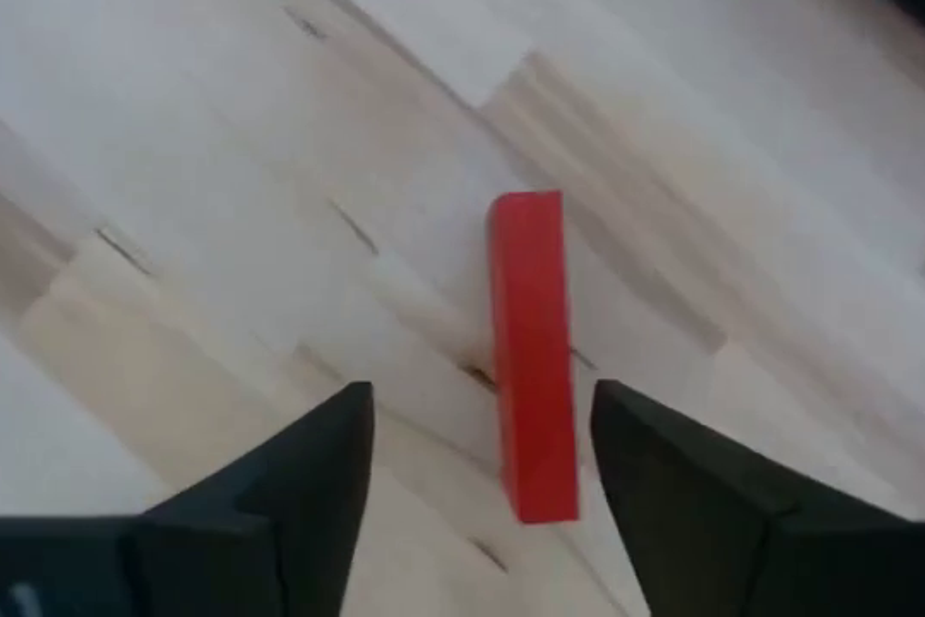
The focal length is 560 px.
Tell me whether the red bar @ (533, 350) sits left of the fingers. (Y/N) N
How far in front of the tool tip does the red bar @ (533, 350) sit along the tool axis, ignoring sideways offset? 9 mm
